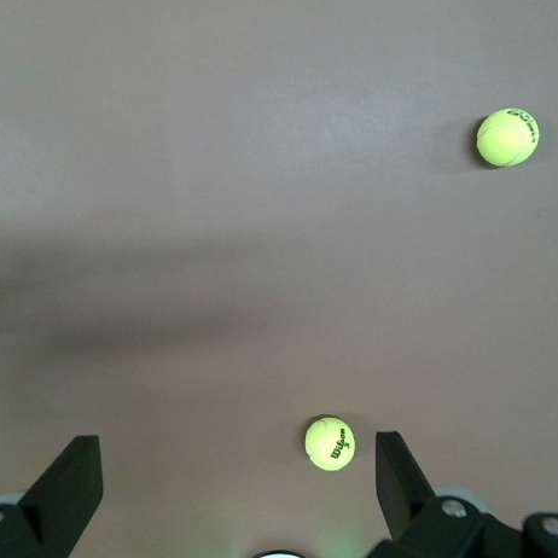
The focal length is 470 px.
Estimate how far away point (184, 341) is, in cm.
65.4
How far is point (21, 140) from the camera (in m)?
0.599
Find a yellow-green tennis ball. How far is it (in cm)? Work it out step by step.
Position in the image: (506, 135)
Opposite edges: (508, 109), (508, 166)
Apparent size = 166 − 109 = 57 px
True size ≈ 6.5 cm
Depth = focal length × true size ÷ apparent size = 470 × 6.5 ÷ 57 = 53.6 cm
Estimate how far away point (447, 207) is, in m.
0.609
